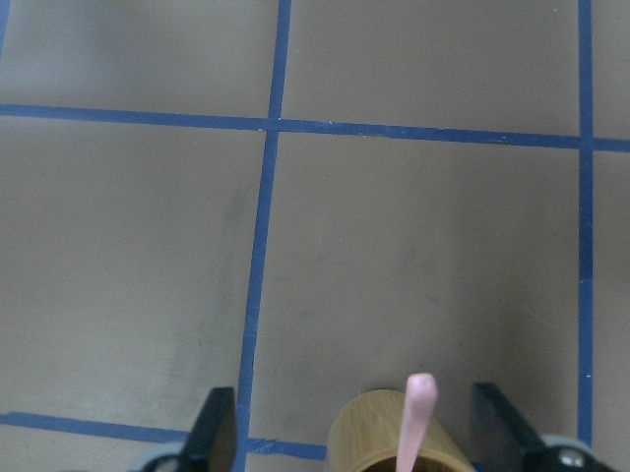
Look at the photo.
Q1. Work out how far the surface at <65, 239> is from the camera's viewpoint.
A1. It's about 35.4 cm away.

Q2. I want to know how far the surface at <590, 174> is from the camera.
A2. Depth: 33.6 cm.

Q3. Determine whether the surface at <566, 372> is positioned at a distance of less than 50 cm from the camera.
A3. yes

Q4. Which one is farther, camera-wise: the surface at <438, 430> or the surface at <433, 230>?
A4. The farther one is the surface at <433, 230>.

